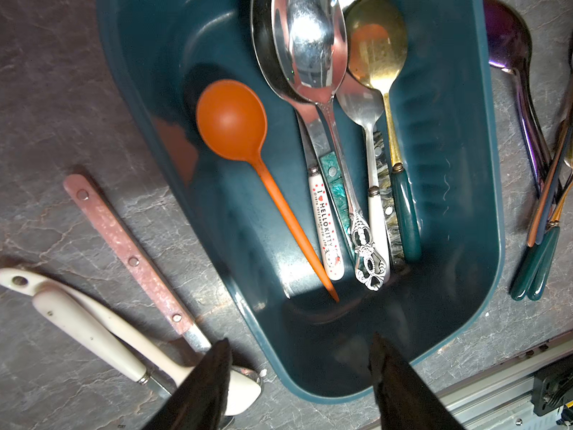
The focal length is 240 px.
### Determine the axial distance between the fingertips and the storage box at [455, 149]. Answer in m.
Roughly 0.096 m ahead of the tips.

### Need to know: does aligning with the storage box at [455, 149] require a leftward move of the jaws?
No

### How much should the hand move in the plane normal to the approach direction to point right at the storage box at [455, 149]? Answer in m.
Shift 0.100 m right and 0.052 m up.

